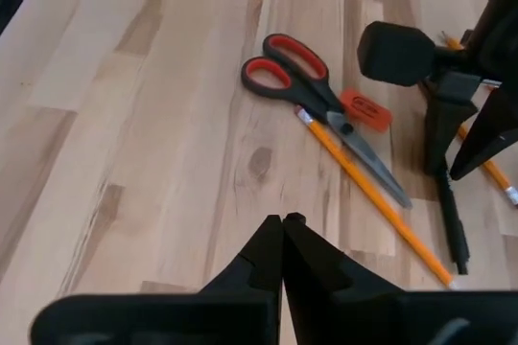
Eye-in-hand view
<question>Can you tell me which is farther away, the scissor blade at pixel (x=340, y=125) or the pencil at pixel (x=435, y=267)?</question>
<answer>scissor blade</answer>
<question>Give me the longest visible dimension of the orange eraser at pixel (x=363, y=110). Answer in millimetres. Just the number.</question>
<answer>49</answer>
